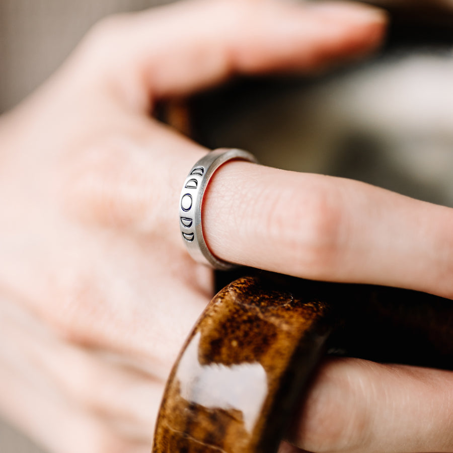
[request] Let me know the depth of the silver ring @ 196,201. In inches, please.
[reply] 4.3
